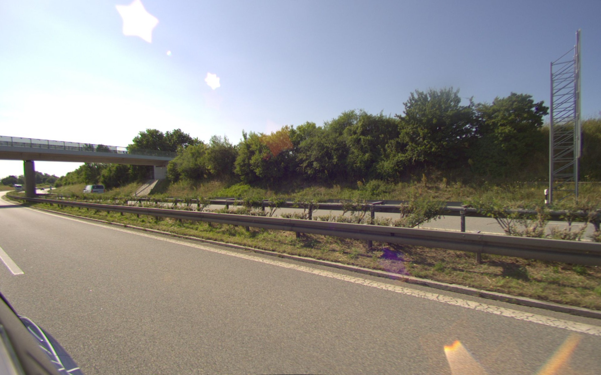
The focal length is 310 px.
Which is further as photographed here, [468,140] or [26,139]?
[26,139]

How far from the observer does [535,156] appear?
2011 cm

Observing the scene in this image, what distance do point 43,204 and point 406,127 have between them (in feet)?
113

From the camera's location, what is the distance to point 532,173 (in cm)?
1940

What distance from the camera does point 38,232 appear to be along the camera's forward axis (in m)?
11.7

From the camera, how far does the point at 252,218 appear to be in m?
8.25

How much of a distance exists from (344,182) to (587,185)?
16105mm

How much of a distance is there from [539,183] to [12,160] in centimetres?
5530

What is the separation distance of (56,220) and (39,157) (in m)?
32.0

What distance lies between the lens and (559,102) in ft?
53.8

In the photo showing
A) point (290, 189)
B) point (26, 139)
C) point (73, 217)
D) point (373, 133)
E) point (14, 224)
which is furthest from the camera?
point (26, 139)

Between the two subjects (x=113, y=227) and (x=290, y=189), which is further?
(x=290, y=189)

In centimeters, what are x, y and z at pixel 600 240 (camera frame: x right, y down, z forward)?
(443, 76, 454)

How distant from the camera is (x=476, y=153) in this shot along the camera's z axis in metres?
21.4

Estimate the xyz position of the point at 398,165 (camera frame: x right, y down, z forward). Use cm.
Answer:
(823, -164, 2507)

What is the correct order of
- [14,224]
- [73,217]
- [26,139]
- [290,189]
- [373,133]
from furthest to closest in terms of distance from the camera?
[26,139] > [290,189] > [373,133] > [73,217] > [14,224]

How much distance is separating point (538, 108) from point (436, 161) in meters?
6.99

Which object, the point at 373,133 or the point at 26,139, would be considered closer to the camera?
the point at 373,133

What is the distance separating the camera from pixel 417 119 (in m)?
23.6

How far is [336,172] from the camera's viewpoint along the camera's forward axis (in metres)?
29.3

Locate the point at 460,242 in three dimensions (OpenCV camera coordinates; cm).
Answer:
(266, 89, 504)

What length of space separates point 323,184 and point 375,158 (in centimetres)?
563

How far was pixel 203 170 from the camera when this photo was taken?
46.8 metres
